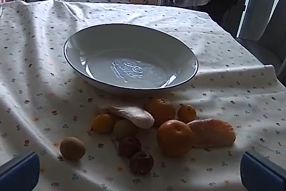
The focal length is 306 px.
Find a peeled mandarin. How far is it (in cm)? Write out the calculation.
Position in the image: (213, 133)
Opposite edges: (210, 118), (213, 148)
Size in the image = sqrt((213 - 210)**2 + (148 - 118)**2) = 30 px
Physical size ~ 3.8 cm
Depth = focal length * physical size / size in the image = 306 * 3.8 / 30 = 38.8 cm
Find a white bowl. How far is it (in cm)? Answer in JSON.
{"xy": [130, 61], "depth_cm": 51.1}
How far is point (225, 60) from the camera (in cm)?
58.0
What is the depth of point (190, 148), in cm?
34.5
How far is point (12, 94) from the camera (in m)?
0.40
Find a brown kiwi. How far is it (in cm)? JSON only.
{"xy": [72, 148], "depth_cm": 31.5}
